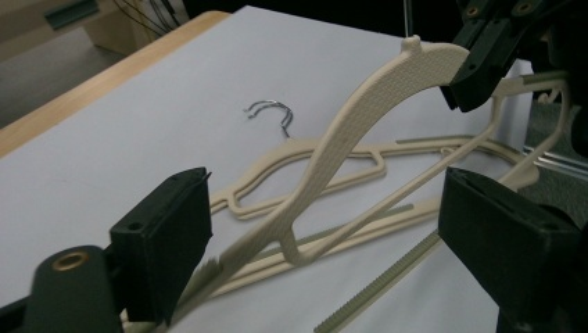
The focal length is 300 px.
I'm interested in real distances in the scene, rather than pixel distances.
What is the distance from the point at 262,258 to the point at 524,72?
40.6 cm

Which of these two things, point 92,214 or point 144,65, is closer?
point 92,214

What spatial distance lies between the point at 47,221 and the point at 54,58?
196.5cm

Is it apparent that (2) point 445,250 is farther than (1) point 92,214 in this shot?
No

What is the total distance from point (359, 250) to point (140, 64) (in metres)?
0.467

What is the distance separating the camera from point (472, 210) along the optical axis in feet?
0.260

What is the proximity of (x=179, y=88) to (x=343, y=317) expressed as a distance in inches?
13.87

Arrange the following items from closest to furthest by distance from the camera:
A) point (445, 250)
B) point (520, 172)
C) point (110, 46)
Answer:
point (445, 250) → point (520, 172) → point (110, 46)

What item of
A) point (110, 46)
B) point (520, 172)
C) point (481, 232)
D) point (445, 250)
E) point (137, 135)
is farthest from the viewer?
point (110, 46)

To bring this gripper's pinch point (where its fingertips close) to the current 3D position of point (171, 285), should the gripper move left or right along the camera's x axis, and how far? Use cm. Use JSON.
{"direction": "left", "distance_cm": 4.0}

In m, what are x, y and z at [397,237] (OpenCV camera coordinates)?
(0.086, 0.060, 0.251)

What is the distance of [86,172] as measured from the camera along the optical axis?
0.320 m

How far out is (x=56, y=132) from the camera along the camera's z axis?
36.5cm

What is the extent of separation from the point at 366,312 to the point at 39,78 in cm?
206.2

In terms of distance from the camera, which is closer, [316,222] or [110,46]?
[316,222]

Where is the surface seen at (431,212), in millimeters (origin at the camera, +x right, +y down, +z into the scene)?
(121, 41, 264)

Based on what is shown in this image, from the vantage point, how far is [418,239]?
0.249 metres

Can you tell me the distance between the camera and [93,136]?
1.170 feet

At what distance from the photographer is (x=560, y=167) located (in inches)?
42.01

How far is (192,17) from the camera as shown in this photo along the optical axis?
142.4cm

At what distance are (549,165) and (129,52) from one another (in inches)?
80.40

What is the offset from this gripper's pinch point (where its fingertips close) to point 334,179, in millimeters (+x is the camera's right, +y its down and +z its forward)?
(29, 5, 176)

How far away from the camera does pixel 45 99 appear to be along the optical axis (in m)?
1.469

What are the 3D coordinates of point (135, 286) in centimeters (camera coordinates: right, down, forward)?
(-3.6, 2.7, 6.7)

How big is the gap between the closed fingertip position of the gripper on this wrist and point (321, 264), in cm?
14.6

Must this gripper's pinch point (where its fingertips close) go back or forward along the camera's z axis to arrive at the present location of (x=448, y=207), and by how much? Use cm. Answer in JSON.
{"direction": "back", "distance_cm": 2.4}

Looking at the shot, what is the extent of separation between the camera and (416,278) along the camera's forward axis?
0.751ft
